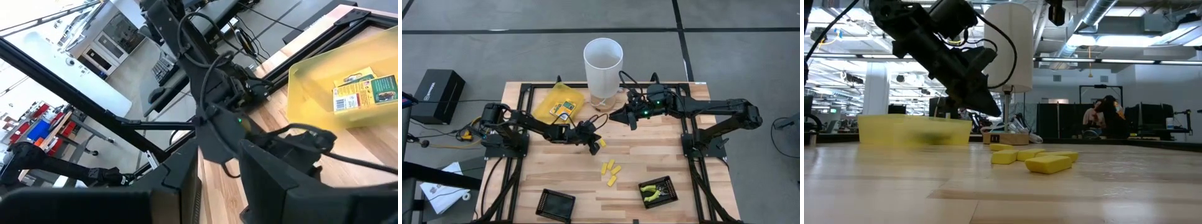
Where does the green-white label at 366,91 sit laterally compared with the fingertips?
Right by 0.313 m.
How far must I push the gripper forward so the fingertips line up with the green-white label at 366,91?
0.281 m.
